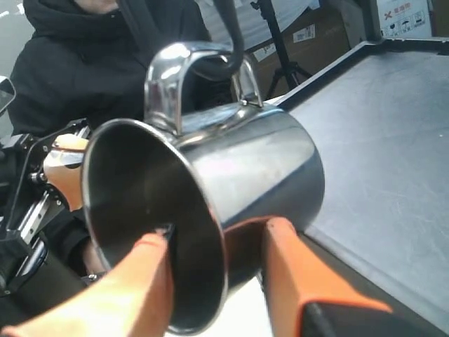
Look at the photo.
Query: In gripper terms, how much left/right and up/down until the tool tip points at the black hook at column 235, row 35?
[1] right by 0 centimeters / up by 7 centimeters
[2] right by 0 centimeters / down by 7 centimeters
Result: 1
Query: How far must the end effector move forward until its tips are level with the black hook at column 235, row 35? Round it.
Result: 3 centimeters.
